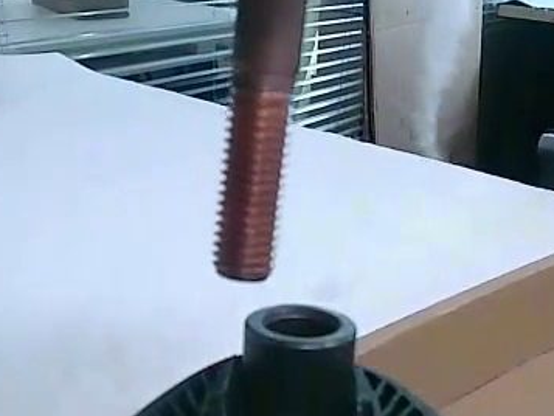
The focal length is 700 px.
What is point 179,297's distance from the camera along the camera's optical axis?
30.5 centimetres

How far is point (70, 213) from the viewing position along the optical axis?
381mm

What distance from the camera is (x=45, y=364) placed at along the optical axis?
0.260m

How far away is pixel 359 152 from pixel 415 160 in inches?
1.56

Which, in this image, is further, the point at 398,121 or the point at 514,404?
the point at 398,121

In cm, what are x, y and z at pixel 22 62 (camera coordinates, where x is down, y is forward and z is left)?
(-13.5, 69.3, 23.9)

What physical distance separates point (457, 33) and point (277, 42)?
1.219 metres

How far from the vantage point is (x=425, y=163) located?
18.88 inches

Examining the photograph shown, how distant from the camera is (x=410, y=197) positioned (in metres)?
0.420

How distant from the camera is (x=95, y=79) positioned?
0.652 meters

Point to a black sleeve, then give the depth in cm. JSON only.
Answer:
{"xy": [298, 409], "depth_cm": 11.6}

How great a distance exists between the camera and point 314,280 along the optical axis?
0.322 m

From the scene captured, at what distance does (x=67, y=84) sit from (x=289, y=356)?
56.0 centimetres

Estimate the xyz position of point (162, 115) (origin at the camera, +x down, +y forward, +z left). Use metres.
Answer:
(-0.071, 0.556, 0.088)

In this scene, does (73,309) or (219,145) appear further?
(219,145)

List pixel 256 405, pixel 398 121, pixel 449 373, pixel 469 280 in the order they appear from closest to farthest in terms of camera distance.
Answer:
1. pixel 256 405
2. pixel 449 373
3. pixel 469 280
4. pixel 398 121

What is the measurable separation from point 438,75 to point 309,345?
3.818 ft

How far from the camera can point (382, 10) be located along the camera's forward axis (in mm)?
1067
